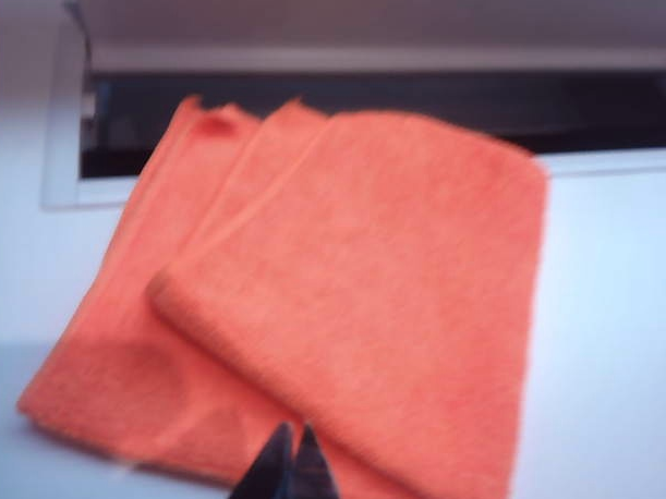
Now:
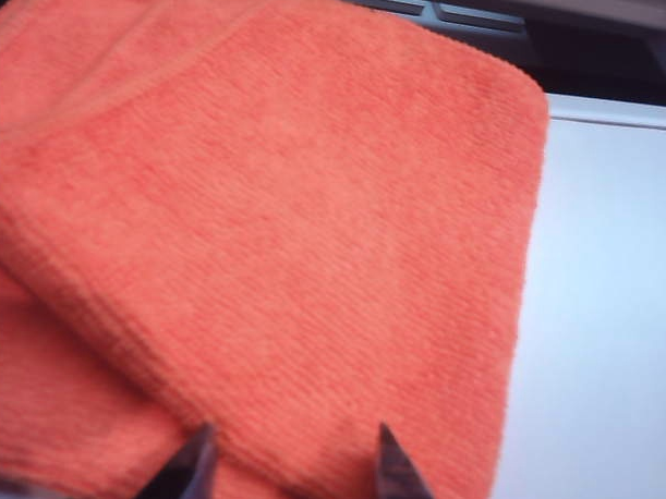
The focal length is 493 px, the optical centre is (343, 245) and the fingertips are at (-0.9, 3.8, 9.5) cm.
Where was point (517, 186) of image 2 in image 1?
[525, 247]
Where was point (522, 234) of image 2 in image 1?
[531, 285]
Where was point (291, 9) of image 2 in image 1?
[343, 130]
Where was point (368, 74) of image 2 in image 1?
[404, 172]
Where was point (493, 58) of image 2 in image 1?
[501, 143]
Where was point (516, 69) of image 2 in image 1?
[521, 150]
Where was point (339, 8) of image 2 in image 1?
[378, 122]
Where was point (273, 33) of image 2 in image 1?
[332, 152]
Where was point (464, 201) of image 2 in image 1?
[484, 262]
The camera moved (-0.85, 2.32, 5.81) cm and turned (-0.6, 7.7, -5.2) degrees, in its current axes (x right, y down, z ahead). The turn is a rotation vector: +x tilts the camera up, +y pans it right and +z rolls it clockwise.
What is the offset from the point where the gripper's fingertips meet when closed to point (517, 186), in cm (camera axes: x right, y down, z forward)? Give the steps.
Match in image 1: (525, 247)
Lens distortion: small
With the camera's turn undone = (525, 247) rotated by (0.6, -7.7, 5.2) degrees = (452, 255)
Shift in y = 255 − 186 = 69 px
Pixels from centre = 255 − 245 = 10 px
Depth = (focal length × move down − pixels from centre × move ahead) / shift = (493 × 2.32 − 10 × 5.81) / 69 = (1143.76 − 58.1) / 69 = 1085.66 / 69 = 15.7 cm
Right of the camera = (x − centre x) × depth / focal length = (517 − 343) × 15.7 / 493 = 5.5 cm
Down from the camera = (y − centre y) × depth / focal length = (186 − 245) × 15.7 / 493 = -1.9 cm
Offset = (right, down, depth) − fingertips = (5.5, -1.9, 15.7) − (-0.9, 3.8, 9.5) = (6.4, -5.7, 6.2) cm
Between the fingers? no
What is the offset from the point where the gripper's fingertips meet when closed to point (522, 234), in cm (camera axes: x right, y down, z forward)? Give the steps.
Match in image 1: (531, 285)
Lens distortion: small
With the camera's turn undone = (531, 285) rotated by (0.6, -7.7, 5.2) degrees = (454, 292)
Shift in x = 454 − 522 = -68 px
Pixels from centre = 454 − 343 = 111 px
Depth = (focal length × move right − pixels from centre × move ahead) / shift = (493 × (-0.85) − 111 × 5.81) / (-68) = (-419.05 − 644.91) / (-68) = -1063.96 / (-68) = 15.6 cm
Right of the camera = (x − centre x) × depth / focal length = (522 − 343) × 15.6 / 493 = 5.7 cm
Down from the camera = (y − centre y) × depth / focal length = (234 − 245) × 15.6 / 493 = -0.3 cm
Offset = (right, down, depth) − fingertips = (5.7, -0.3, 15.6) − (-0.9, 3.8, 9.5) = (6.6, -4.1, 6.1) cm
Between the fingers? no
